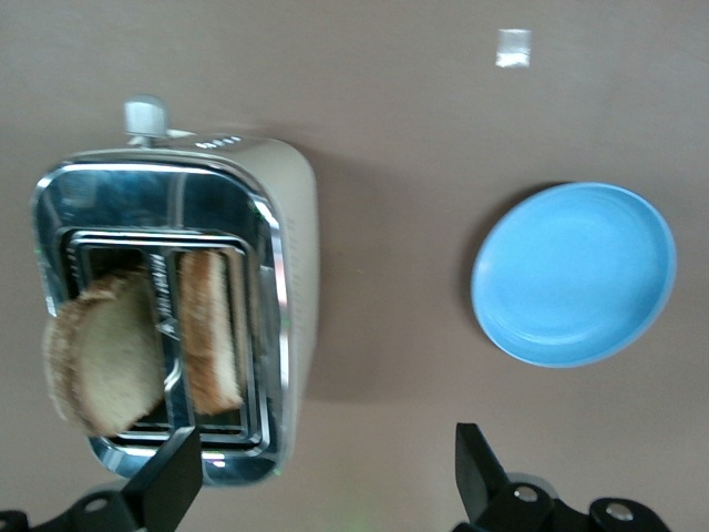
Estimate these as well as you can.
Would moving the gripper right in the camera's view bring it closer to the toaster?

no

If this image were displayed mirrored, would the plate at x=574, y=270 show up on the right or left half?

left

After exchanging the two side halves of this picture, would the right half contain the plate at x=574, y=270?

no

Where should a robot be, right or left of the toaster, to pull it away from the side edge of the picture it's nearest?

right

